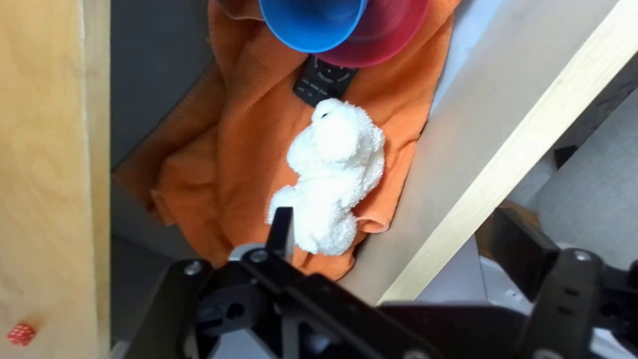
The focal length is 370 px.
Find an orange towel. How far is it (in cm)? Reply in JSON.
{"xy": [205, 171], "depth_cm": 50.3}
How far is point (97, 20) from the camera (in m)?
0.195
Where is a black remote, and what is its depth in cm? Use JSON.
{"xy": [324, 80], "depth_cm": 36.7}
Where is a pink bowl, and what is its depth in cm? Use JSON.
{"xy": [393, 18], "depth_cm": 31.9}
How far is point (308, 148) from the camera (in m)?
0.370
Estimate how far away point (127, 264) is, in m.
0.612
